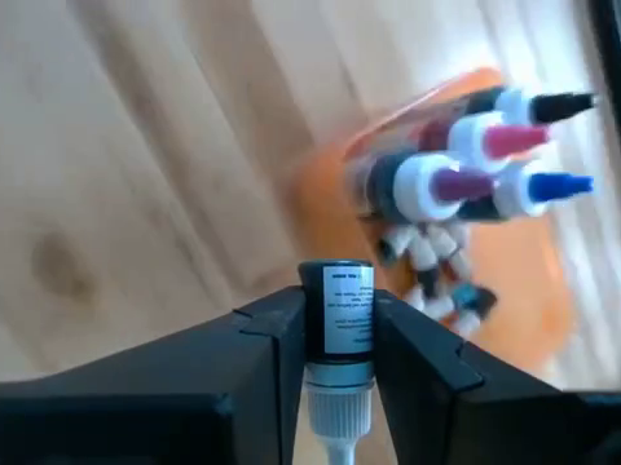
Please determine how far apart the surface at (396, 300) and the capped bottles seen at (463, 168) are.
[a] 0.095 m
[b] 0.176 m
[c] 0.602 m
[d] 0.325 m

[a] 0.095 m

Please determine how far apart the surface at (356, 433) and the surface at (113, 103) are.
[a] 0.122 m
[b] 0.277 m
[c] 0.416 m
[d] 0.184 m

[d] 0.184 m

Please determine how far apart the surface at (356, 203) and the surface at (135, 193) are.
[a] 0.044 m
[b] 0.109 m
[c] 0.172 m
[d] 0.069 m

[b] 0.109 m

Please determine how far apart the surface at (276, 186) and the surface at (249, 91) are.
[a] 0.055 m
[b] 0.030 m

[a] 0.055 m

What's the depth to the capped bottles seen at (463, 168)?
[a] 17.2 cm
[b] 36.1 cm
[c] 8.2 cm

[a] 17.2 cm

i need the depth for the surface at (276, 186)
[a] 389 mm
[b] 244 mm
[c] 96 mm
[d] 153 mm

[b] 244 mm

